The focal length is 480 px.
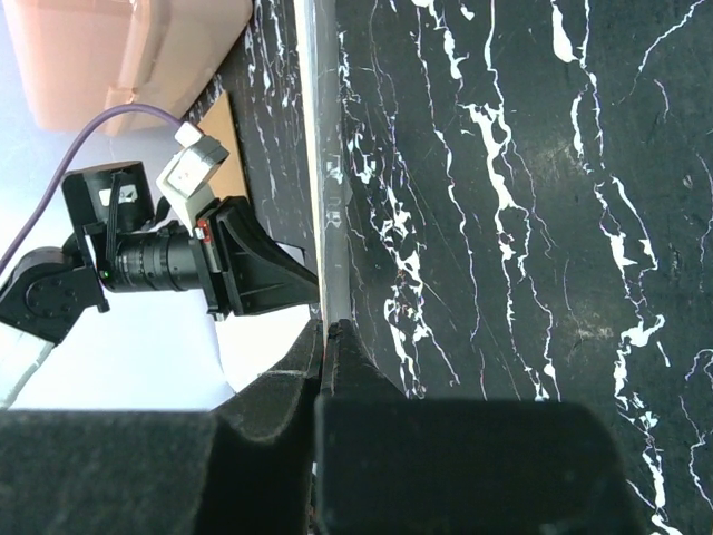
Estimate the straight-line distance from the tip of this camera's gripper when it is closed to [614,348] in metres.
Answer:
0.154

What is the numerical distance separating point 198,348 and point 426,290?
0.641 meters

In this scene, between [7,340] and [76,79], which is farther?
[76,79]

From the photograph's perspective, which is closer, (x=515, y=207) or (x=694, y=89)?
(x=694, y=89)

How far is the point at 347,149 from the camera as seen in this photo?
0.396 meters

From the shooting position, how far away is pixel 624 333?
0.222 metres

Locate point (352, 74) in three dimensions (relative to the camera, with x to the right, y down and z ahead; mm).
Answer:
(-3, -147, 369)

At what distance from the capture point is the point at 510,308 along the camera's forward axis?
0.279m

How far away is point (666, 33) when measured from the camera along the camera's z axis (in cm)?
18.5

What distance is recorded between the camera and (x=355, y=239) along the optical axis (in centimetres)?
41.1

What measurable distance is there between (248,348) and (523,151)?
0.577 meters

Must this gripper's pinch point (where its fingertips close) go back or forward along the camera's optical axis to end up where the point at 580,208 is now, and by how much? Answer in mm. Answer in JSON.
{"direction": "forward", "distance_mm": 80}

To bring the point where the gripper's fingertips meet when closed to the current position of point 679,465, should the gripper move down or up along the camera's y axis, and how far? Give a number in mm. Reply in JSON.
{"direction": "down", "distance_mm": 68}

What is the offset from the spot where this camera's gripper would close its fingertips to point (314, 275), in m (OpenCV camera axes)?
(-0.029, -0.011, 0.292)

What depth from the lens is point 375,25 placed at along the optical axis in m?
0.334

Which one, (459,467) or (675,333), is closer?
(459,467)

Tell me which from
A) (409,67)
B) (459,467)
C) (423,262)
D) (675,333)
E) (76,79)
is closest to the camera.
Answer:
(459,467)

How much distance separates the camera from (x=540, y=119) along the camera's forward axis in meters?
0.239

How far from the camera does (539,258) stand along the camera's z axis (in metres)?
0.255

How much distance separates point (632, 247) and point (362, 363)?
16.5 centimetres

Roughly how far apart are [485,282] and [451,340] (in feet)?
0.186

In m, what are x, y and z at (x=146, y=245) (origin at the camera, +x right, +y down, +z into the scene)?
(-0.185, -0.019, 0.424)

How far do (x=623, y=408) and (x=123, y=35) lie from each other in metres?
0.508

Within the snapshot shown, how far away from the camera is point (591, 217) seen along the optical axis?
0.226m

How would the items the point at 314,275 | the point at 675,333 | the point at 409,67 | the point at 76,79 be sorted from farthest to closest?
the point at 76,79
the point at 314,275
the point at 409,67
the point at 675,333

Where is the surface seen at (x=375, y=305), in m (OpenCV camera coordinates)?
(0.016, 0.032, 0.404)

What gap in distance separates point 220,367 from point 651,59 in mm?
837
